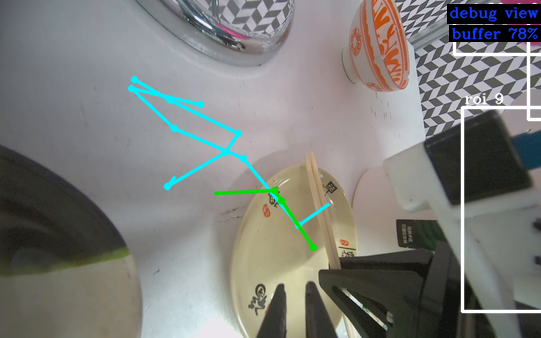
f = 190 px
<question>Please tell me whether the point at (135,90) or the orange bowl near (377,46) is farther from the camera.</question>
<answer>the orange bowl near (377,46)</answer>
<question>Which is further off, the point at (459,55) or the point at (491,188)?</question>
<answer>the point at (459,55)</answer>
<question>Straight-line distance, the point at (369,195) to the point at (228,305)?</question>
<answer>8 in</answer>
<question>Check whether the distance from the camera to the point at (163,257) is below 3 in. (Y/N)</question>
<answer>N</answer>
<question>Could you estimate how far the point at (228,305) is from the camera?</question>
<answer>5 in</answer>
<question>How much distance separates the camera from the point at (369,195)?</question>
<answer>9 in</answer>
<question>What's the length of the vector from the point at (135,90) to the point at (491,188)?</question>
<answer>7 in</answer>
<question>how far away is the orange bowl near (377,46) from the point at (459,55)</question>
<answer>18 in</answer>
